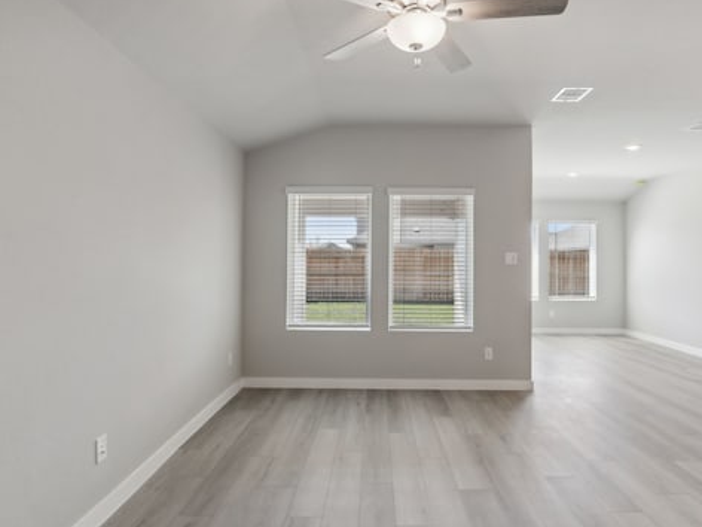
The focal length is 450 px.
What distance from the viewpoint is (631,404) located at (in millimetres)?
4081

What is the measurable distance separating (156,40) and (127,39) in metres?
0.15

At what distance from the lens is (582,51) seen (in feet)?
9.24

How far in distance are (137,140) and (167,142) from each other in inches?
15.1

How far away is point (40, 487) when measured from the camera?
6.50 feet

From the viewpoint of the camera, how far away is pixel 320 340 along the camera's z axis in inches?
184

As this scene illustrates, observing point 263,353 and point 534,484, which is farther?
point 263,353

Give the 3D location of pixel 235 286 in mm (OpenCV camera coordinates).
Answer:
(-1117, 220, 4529)

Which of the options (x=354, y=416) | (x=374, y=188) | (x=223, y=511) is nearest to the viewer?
(x=223, y=511)

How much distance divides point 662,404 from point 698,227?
338 centimetres

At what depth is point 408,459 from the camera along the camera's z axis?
9.83 feet

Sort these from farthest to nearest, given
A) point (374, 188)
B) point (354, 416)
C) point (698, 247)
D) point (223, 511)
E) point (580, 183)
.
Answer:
point (580, 183) → point (698, 247) → point (374, 188) → point (354, 416) → point (223, 511)

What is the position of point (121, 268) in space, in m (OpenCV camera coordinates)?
(-1.24, 0.02, 2.55)

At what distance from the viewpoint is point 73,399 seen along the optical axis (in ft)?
7.15

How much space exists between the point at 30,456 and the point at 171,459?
4.23 feet

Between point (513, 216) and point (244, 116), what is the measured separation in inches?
109

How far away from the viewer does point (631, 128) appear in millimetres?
4433

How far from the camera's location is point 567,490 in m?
2.55

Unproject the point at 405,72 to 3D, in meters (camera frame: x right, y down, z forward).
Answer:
(0.41, -1.41, 3.27)

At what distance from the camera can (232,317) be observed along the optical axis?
445 centimetres

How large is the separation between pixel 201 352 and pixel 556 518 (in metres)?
2.73

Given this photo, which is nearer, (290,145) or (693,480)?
(693,480)
